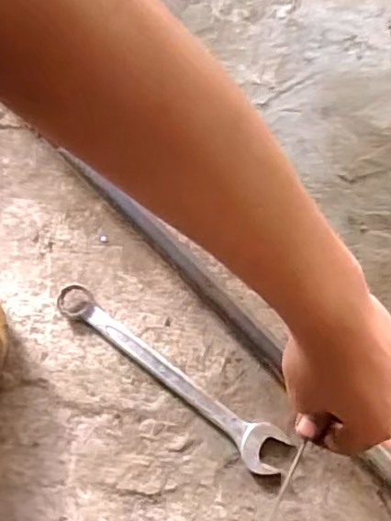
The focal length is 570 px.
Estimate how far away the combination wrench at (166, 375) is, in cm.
49.4
